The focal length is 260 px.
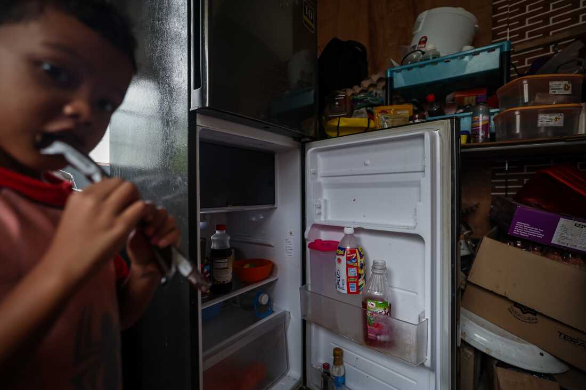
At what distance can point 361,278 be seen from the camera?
100 centimetres

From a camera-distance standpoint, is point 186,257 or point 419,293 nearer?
point 186,257

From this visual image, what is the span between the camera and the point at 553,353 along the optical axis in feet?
3.08

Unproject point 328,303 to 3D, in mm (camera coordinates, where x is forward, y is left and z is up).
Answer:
(1056, -148, -446)

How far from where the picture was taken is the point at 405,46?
4.84ft

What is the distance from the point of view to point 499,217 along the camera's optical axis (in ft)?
3.98

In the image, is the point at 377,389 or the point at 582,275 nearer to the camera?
the point at 582,275

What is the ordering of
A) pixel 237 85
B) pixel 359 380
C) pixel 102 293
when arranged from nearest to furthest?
pixel 102 293
pixel 237 85
pixel 359 380

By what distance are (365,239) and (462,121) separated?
0.69 m

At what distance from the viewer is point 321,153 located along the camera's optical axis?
115 cm

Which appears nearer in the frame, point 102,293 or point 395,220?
point 102,293

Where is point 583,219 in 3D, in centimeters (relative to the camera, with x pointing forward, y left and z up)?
(92, -104, -9)

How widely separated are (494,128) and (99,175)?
1.36 meters

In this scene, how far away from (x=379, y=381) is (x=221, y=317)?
0.73 m

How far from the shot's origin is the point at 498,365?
1014mm

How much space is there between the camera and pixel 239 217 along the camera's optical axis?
1.45 meters

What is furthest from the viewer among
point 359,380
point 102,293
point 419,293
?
point 359,380

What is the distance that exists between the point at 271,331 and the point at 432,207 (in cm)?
89

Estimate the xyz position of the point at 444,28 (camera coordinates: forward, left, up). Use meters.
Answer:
(1.24, -0.73, 0.80)

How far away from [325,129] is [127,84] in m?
0.91

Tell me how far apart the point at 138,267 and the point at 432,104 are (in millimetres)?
1439

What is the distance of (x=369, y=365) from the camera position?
1.07m

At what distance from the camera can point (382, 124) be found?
1146 mm
